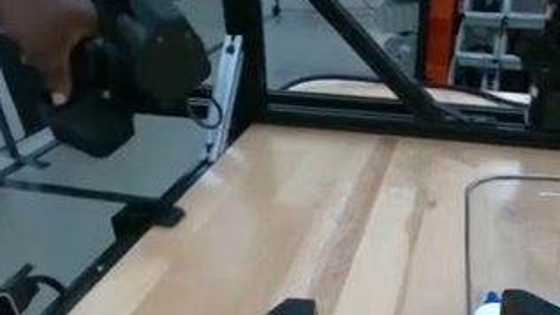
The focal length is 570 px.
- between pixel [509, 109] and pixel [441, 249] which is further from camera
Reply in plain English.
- Seen from the camera, of pixel [509, 109] and pixel [441, 249] the further one is pixel [509, 109].
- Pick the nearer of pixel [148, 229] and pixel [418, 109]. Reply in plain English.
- Looking at pixel [148, 229] and pixel [418, 109], the camera sits closer to pixel [148, 229].
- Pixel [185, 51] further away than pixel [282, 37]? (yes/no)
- No
